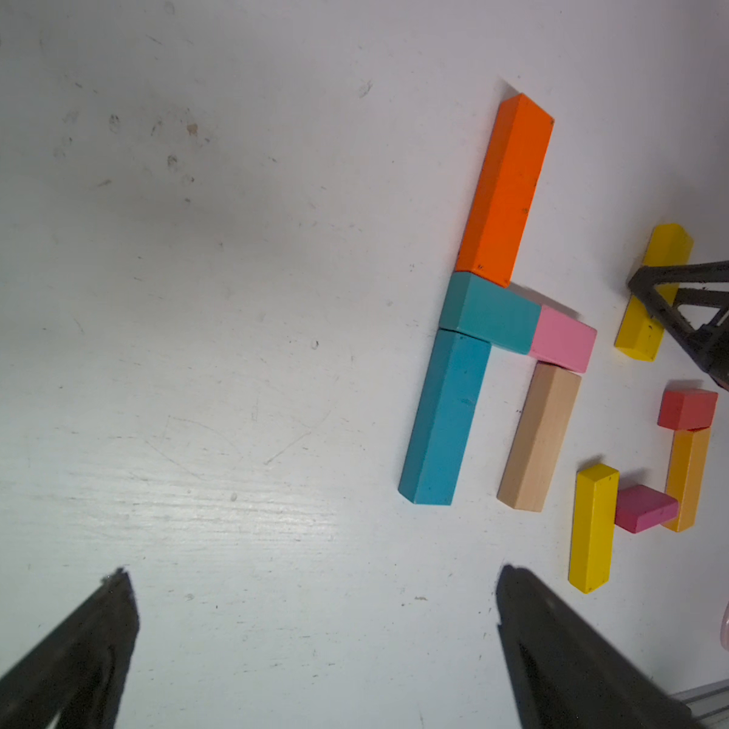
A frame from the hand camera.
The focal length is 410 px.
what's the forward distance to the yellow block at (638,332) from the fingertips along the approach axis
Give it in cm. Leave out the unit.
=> 21.0
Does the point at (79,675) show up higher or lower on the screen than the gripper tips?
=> lower
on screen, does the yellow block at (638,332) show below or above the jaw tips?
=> above
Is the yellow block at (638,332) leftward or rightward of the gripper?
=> right
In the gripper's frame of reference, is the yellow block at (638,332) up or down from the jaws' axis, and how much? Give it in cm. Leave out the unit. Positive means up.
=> -2.9
